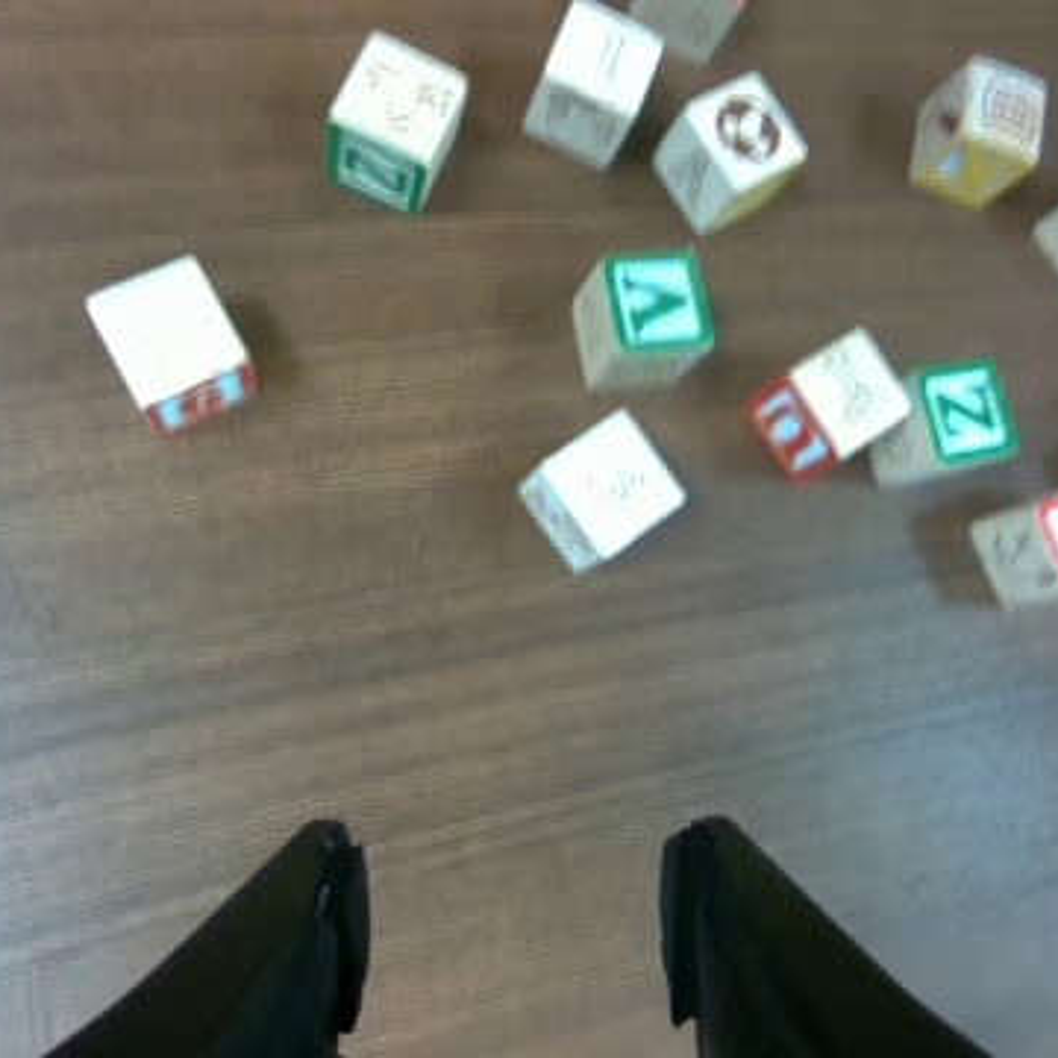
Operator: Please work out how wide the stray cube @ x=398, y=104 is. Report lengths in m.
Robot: I'd estimate 0.032m.
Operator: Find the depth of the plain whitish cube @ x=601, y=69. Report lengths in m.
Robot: Roughly 0.278m.
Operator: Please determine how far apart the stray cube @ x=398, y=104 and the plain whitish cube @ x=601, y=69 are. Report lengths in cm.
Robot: 6.2cm or so.
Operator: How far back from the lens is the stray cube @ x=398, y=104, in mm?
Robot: About 261mm.
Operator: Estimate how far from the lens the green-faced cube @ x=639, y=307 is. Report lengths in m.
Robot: 0.266m.
